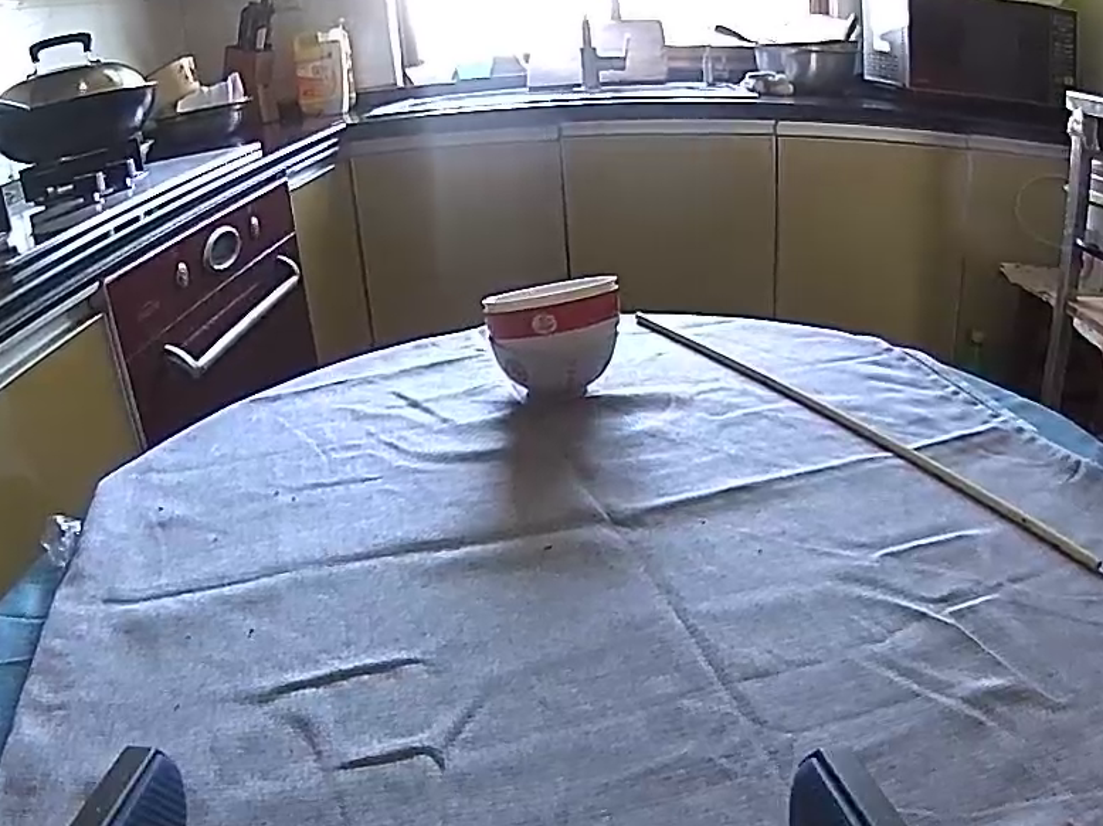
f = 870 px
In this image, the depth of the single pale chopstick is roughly 65.3 centimetres.
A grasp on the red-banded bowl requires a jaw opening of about 10.7 centimetres.
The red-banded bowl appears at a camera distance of 70.5 centimetres.
